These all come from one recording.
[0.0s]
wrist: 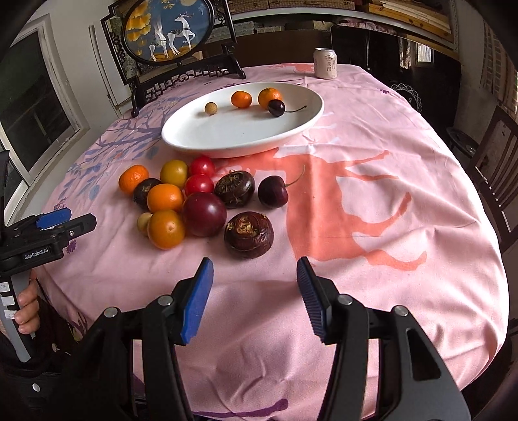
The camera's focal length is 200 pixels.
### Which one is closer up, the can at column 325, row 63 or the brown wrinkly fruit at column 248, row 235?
The brown wrinkly fruit.

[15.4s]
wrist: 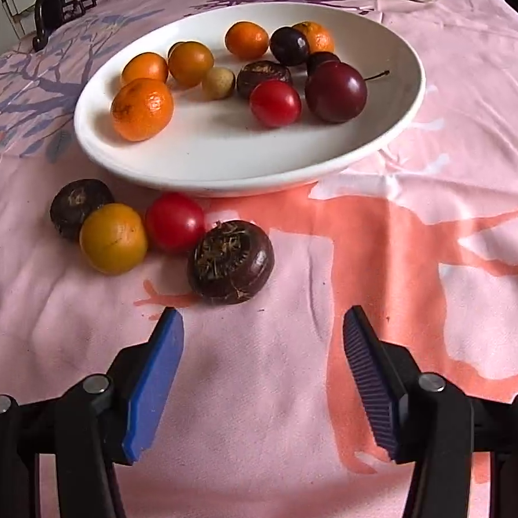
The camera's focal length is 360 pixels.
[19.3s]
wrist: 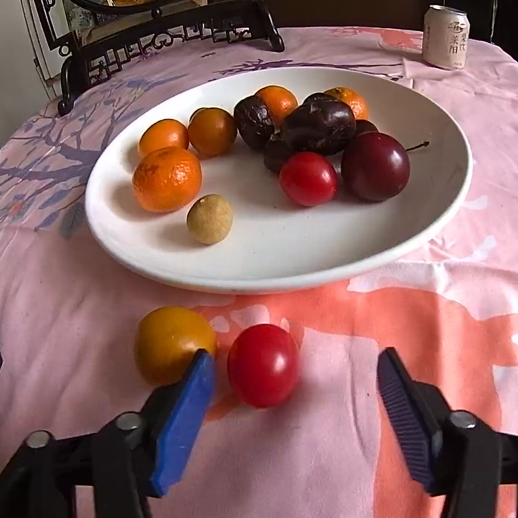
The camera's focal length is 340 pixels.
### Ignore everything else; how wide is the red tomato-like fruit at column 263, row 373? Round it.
3 centimeters.

